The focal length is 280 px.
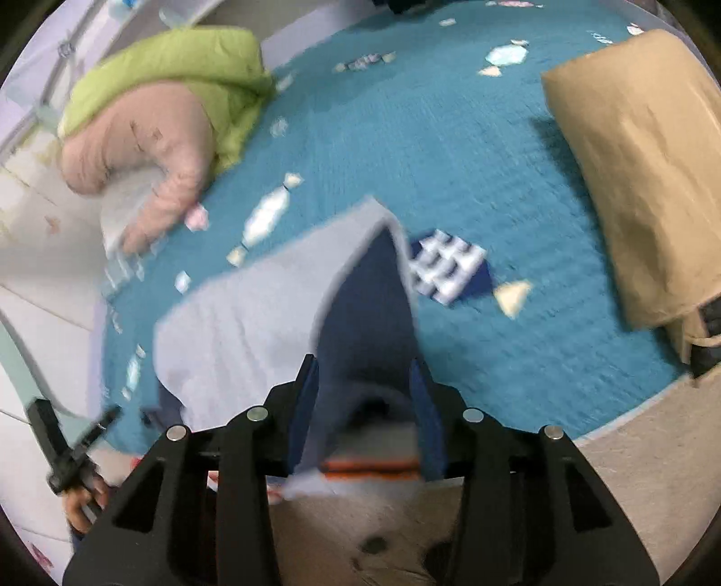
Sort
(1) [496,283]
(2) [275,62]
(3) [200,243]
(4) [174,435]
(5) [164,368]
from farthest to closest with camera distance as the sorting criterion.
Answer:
(2) [275,62] → (3) [200,243] → (5) [164,368] → (1) [496,283] → (4) [174,435]

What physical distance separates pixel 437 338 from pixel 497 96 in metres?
0.324

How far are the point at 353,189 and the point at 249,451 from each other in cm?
30.7

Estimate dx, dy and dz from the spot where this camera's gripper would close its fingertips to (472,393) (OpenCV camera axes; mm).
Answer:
(83, 38, 61)

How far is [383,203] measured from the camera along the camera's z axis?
289 mm

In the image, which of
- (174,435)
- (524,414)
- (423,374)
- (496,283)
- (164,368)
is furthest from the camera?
(164,368)

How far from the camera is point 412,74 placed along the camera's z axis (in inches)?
14.22

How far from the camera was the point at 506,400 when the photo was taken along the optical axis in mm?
177

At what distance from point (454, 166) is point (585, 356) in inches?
8.80

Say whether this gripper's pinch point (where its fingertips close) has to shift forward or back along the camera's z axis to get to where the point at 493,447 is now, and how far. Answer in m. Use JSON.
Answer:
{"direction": "back", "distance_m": 0.070}

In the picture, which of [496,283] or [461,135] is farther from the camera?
[461,135]

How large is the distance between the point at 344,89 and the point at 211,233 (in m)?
0.378

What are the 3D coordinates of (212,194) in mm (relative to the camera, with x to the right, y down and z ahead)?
(-330, -225, 530)

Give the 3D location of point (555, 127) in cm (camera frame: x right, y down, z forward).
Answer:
(22.1, -19.0, 21.4)

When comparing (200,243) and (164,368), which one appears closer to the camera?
(164,368)

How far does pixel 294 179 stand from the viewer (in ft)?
1.254

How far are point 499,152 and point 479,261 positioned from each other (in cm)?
13.3

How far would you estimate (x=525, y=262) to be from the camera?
200 mm

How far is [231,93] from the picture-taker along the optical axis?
1.569 feet

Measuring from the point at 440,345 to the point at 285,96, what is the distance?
713 mm

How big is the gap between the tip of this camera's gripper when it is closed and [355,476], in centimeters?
12.3

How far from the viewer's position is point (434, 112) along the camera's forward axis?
0.303 metres

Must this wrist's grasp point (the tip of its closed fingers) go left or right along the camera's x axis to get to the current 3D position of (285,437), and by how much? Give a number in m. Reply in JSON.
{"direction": "left", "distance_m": 0.022}

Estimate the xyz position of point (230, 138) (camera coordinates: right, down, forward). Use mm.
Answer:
(-300, -360, 514)

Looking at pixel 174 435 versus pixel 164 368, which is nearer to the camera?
pixel 174 435

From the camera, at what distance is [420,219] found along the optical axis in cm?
26.1

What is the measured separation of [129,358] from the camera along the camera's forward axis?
518 millimetres
